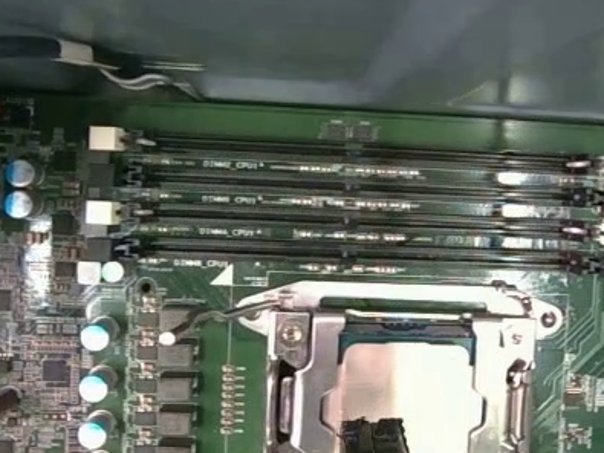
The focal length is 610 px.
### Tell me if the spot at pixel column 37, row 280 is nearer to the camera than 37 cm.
yes

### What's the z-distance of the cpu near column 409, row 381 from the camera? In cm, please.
18.3 cm

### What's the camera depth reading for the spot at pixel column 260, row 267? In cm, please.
18.7 cm

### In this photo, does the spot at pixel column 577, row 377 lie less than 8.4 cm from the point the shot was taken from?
no

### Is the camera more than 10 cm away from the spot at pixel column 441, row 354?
yes

